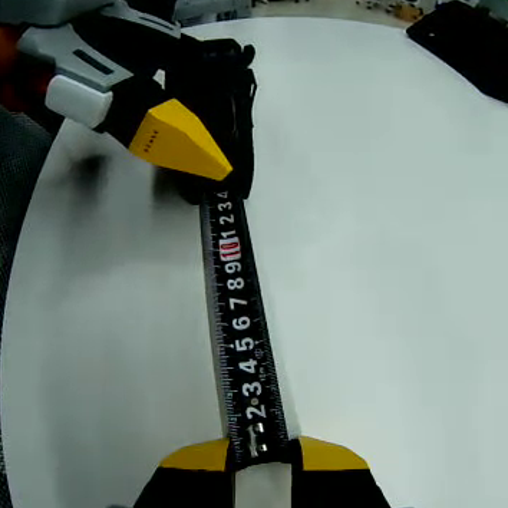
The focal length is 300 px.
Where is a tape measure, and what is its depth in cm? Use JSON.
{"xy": [247, 375], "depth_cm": 11.6}
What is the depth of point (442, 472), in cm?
11.3
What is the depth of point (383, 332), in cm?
14.3
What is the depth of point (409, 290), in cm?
15.1
